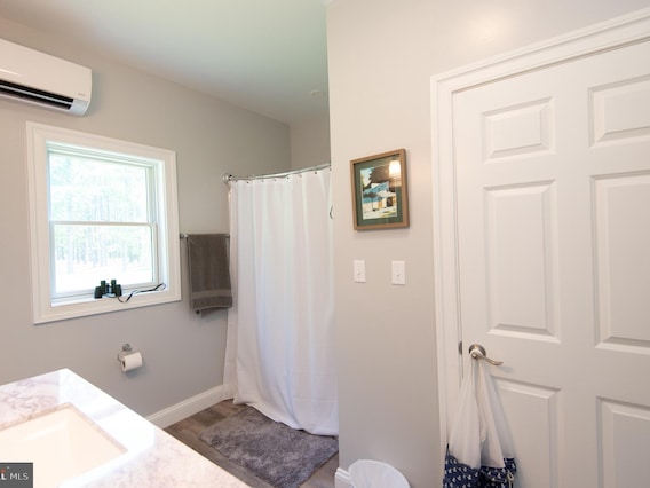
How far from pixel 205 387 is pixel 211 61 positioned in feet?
8.08

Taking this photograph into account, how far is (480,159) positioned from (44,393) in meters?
1.74

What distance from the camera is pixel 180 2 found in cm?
161

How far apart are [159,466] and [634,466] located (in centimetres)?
144

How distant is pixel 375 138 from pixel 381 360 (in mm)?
1064

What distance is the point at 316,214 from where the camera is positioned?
2.27 m

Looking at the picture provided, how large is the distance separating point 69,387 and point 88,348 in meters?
1.14

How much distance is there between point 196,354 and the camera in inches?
99.4

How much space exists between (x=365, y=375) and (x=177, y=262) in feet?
5.38

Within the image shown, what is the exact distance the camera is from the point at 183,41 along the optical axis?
6.30ft

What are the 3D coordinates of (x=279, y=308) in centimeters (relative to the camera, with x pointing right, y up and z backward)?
(-35, -50, -247)

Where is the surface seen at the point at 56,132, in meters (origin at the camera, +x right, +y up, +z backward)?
(-1.58, 0.65, -1.84)

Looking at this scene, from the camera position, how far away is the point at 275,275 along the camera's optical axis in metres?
2.49

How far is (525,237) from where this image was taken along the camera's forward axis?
47.3 inches

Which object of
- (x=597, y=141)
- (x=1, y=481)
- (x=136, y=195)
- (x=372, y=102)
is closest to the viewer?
(x=1, y=481)

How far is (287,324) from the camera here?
2.42 metres

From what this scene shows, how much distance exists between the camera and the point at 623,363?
1.05 metres

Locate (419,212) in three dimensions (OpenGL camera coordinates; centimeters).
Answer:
(42, 14, -141)

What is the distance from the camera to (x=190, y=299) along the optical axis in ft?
8.14

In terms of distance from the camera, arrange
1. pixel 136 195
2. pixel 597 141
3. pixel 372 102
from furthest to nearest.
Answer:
pixel 136 195, pixel 372 102, pixel 597 141

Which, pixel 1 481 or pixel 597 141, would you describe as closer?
pixel 1 481

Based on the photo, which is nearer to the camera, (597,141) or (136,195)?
(597,141)

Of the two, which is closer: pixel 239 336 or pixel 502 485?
pixel 502 485
